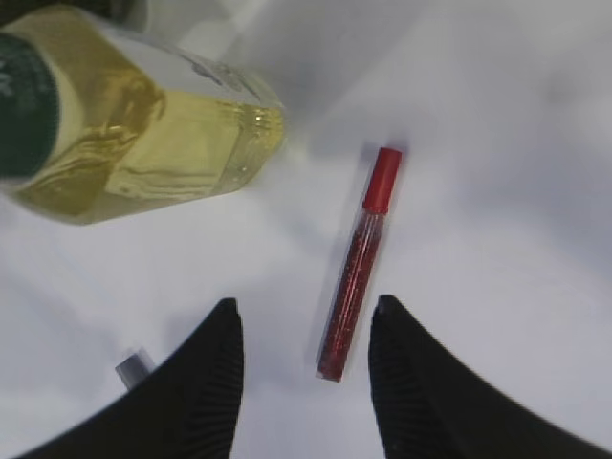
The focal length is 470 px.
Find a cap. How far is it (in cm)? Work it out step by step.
Position in the image: (377, 200)
Edges: (374, 213), (390, 148)
Apparent size = √((390 - 374)² + (213 - 148)²) = 67 px
Physical size ≈ 3.4 cm
Depth = focal length · physical size / apparent size = 470 · 3.4 / 67 = 23.9 cm
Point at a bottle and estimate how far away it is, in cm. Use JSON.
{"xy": [121, 123], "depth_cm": 14.1}
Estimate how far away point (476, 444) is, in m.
0.06
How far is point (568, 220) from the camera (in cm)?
22.4
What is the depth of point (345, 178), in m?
0.25
